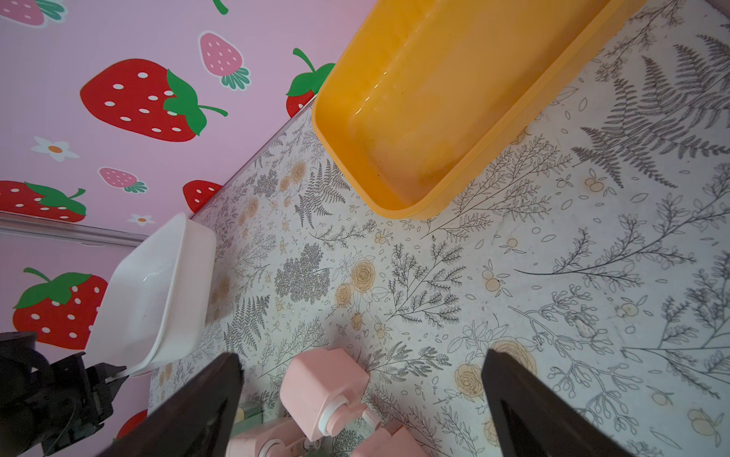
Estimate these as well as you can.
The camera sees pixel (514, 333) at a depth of 23.3 centimeters.
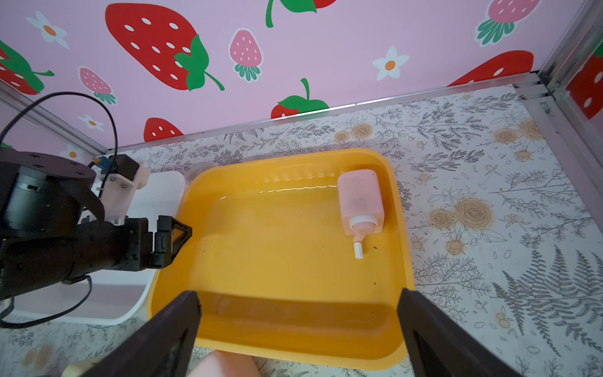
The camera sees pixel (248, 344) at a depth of 24.3 centimeters.
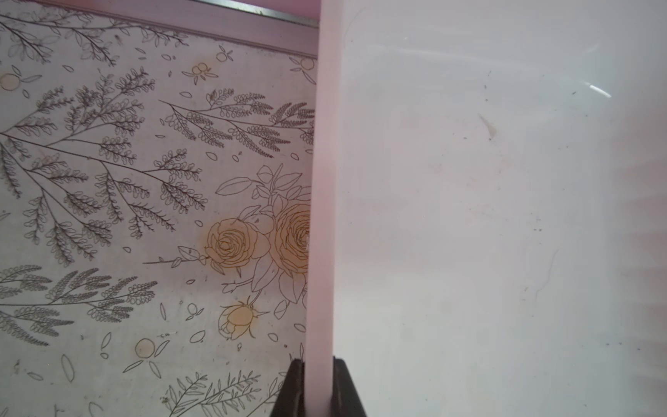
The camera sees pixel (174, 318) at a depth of 12.7 centimeters.
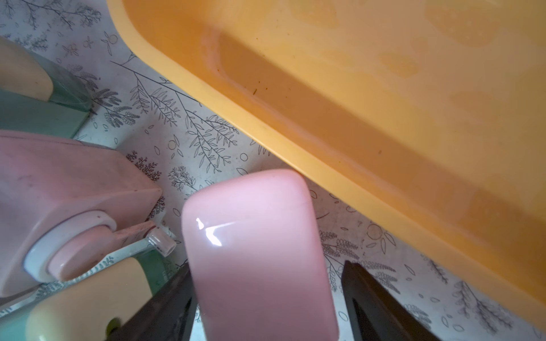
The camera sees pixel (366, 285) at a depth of 7.6 centimeters.
